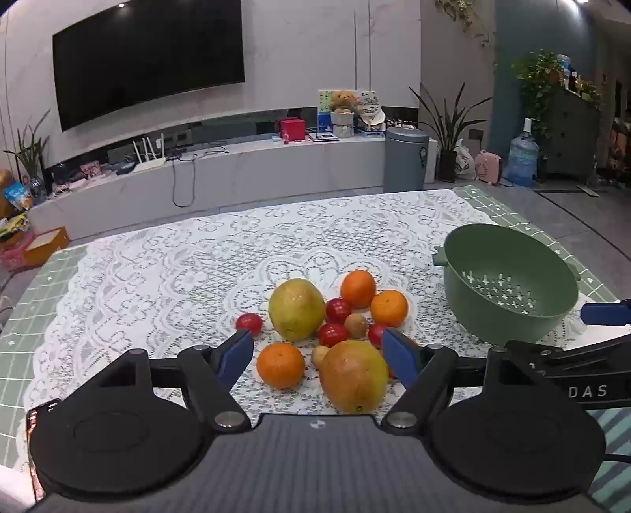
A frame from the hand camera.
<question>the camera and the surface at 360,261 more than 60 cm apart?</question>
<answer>No.</answer>
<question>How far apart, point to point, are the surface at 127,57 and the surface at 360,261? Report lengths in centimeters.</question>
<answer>172.7 cm.</answer>
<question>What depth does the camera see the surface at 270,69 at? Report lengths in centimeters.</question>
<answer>145.0 cm.</answer>
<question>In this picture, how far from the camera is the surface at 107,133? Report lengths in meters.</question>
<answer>1.352 m.</answer>
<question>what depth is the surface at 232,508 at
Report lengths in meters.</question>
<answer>0.035 m.</answer>
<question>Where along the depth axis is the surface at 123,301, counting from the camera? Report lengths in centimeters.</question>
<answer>38.3 cm.</answer>
